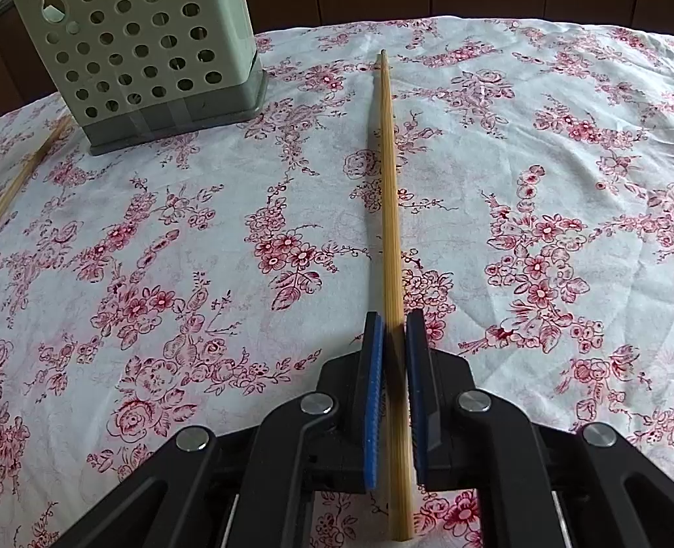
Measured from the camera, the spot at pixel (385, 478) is 10.9 cm away.
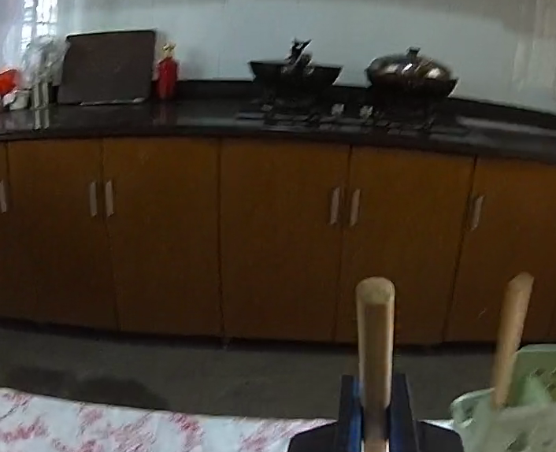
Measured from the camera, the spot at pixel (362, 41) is 182.6 cm away.
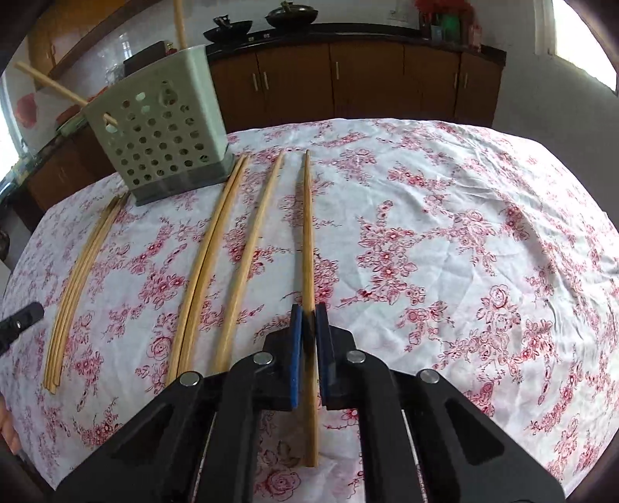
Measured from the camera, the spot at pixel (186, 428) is 4.6 cm away.
